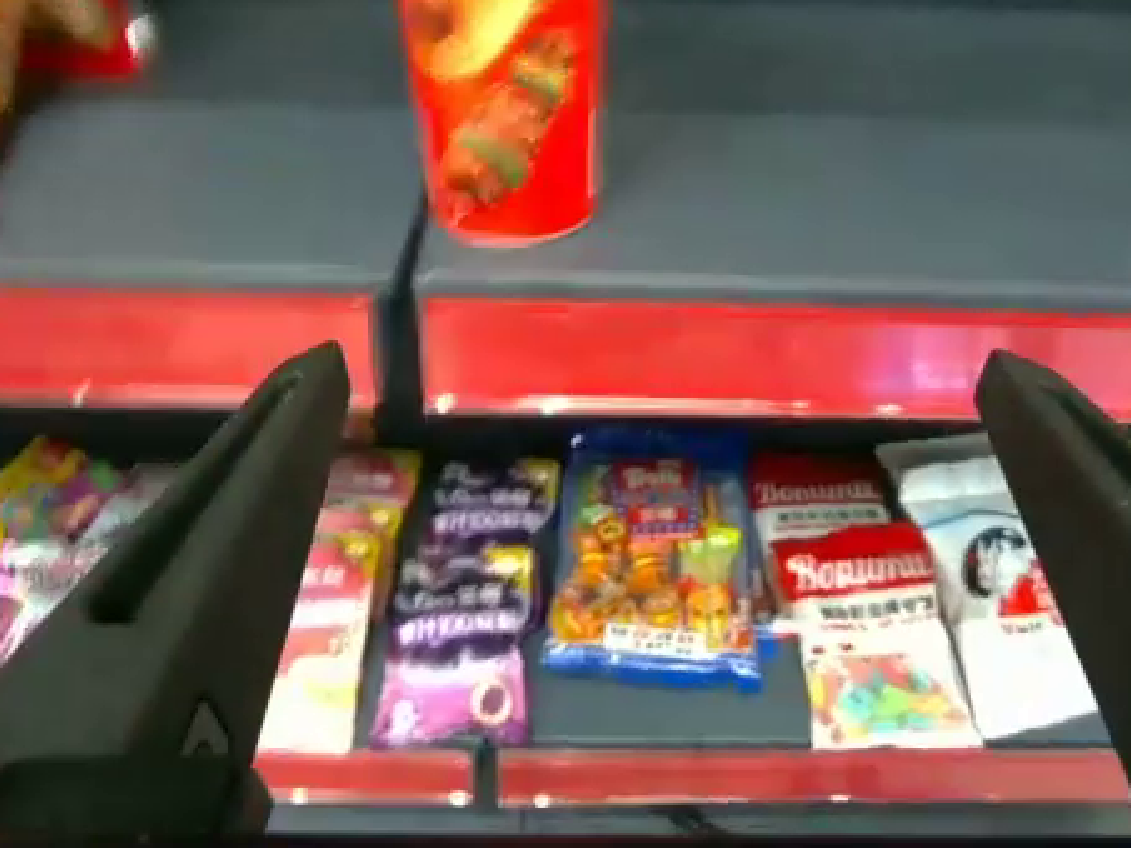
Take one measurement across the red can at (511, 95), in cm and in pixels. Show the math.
Physical size ≈ 6.1 cm
Edge pixels: (416, 95), (596, 95)
Size in pixels = 596 − 416 = 180 px
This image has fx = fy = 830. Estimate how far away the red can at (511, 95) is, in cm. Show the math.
Depth = focal length × physical size ÷ size in pixels = 830 × 6.1 ÷ 180 = 28.1 cm
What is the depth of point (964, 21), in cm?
48.5
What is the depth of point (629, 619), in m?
0.620
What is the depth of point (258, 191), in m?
0.331
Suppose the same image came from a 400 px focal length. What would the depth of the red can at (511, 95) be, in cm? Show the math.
Depth = focal length × physical size ÷ size in pixels = 400 × 6.1 ÷ 180 = 13.6 cm
